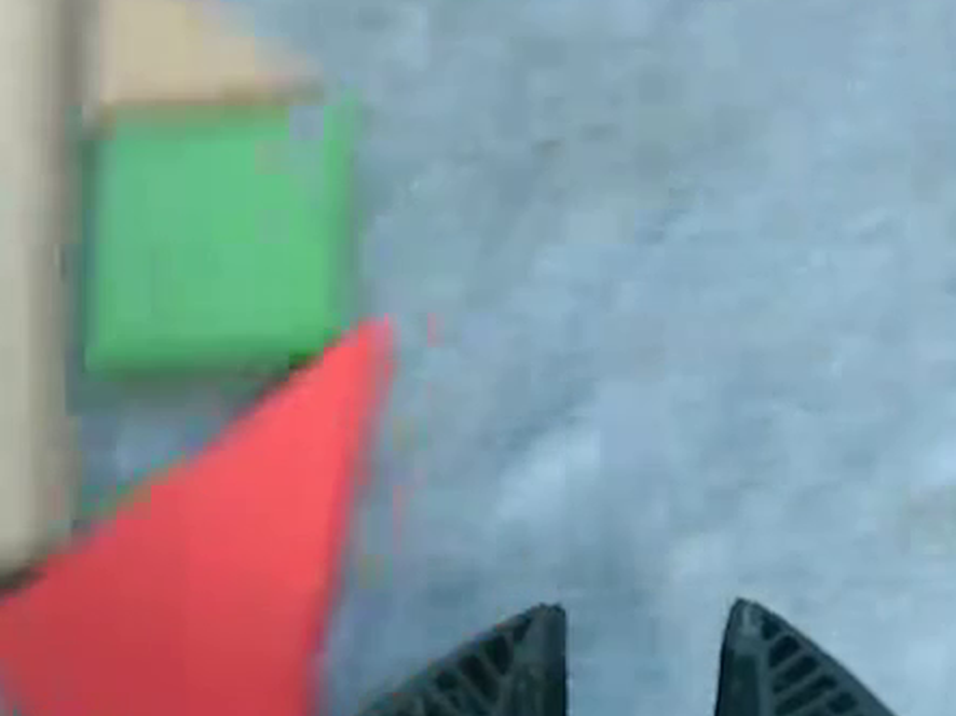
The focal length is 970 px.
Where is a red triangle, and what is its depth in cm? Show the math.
Pixel: (190, 667)
Opposite edges: (155, 477), (316, 689)
Apparent size = √((316 - 155)² + (689 - 477)²) = 266 px
Actual size ≈ 3.8 cm
Distance from the camera = focal length × actual size / apparent size = 970 × 3.8 / 266 = 13.9 cm
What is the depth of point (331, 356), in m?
0.139
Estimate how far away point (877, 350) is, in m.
0.147
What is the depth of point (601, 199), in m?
0.152
